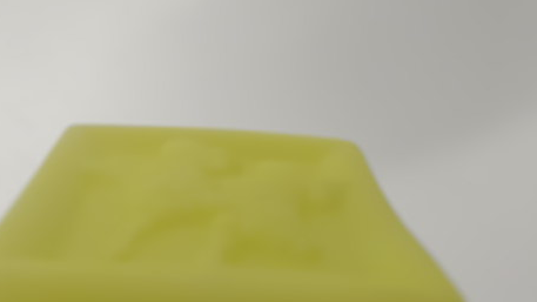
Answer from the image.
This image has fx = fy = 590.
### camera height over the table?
About 35 cm.

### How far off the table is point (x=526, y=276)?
About 0 cm.

